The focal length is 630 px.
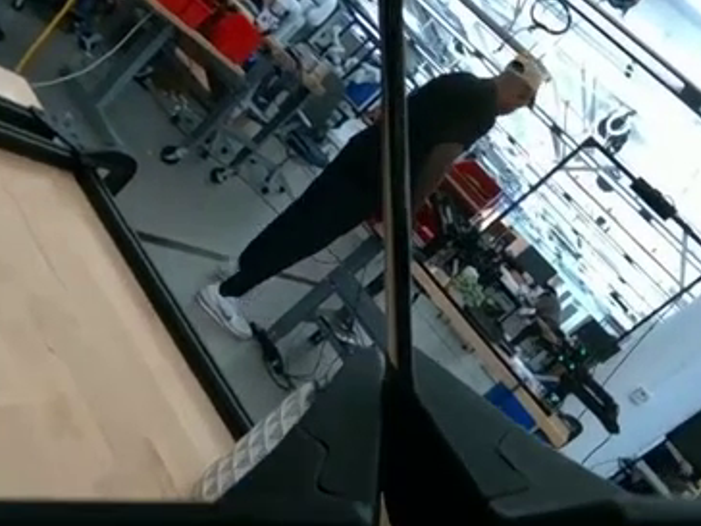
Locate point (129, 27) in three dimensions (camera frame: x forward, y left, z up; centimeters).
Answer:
(301.2, 109.3, 116.1)

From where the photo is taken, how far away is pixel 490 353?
7.955ft

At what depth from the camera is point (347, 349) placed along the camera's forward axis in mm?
2871

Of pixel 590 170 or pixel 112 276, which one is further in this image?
pixel 590 170

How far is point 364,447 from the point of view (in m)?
0.07

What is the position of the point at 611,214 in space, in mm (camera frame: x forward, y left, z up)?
(3787, -1545, 285)

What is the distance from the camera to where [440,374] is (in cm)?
9.2

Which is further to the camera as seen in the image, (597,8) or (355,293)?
(597,8)

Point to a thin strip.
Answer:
(391, 147)

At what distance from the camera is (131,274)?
2.121ft

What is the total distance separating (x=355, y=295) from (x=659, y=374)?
79.14 inches

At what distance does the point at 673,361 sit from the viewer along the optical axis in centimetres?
363.2

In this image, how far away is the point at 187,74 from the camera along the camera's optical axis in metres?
3.56

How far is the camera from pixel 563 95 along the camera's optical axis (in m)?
4.04

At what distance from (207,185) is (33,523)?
380.9 cm

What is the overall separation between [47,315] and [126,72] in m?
2.87

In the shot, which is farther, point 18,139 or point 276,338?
point 276,338

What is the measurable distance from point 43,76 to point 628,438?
142.78 inches
